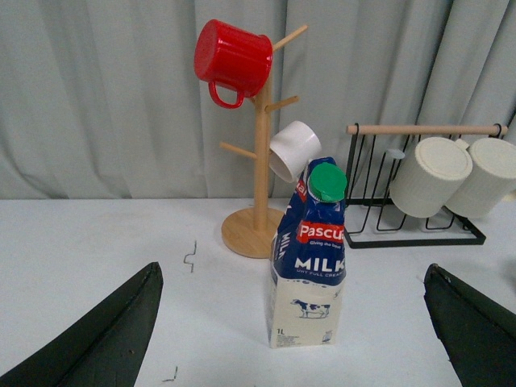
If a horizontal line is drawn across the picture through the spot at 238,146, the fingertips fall below it.
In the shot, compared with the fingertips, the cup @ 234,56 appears higher.
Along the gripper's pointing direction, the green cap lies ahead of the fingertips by 15.3 cm.
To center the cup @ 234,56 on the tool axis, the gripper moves 3.4 cm to the left and 2.9 cm up.
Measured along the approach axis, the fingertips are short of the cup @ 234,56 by 29.7 cm.
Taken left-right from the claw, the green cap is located 4.6 cm to the right.
